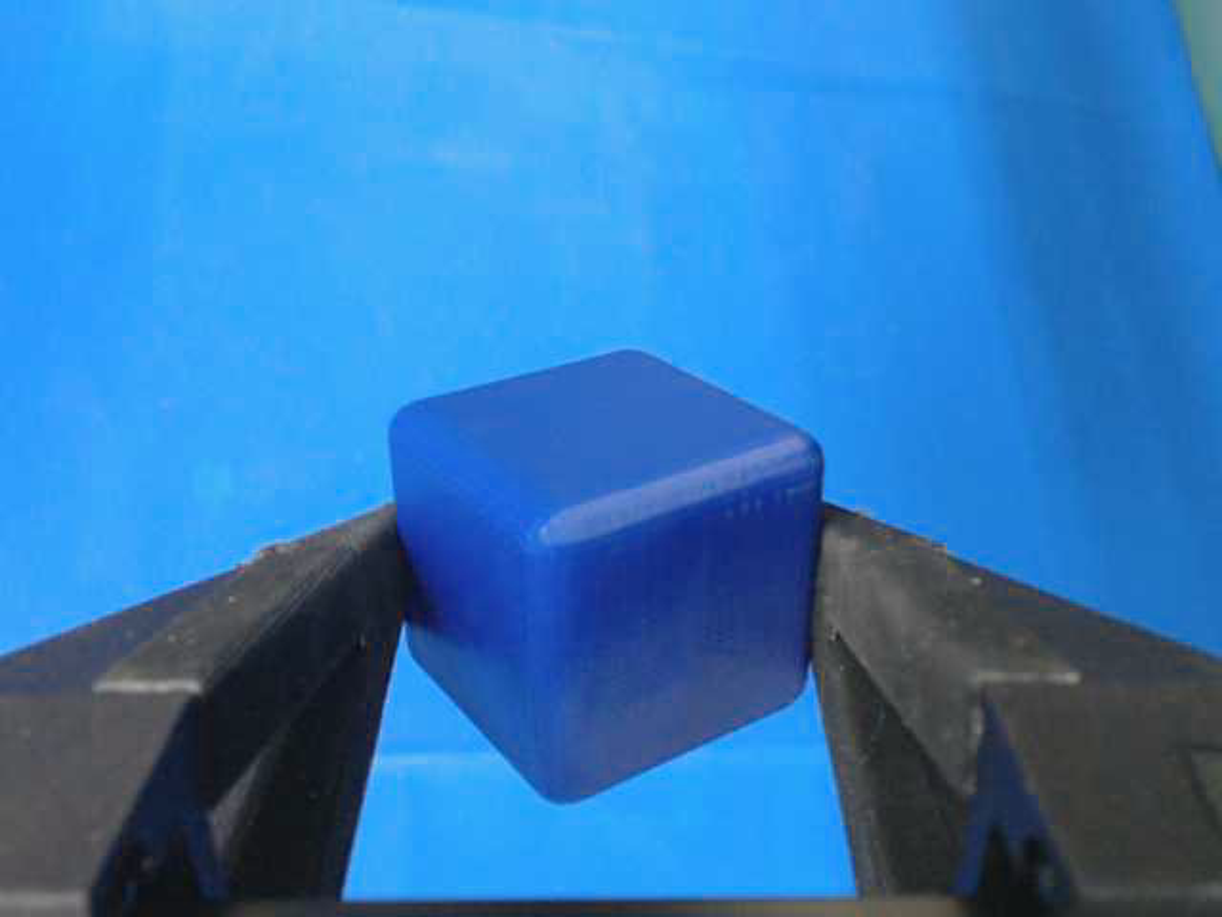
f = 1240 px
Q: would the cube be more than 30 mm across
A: yes
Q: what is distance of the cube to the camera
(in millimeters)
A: The cube sits about 119 mm away.
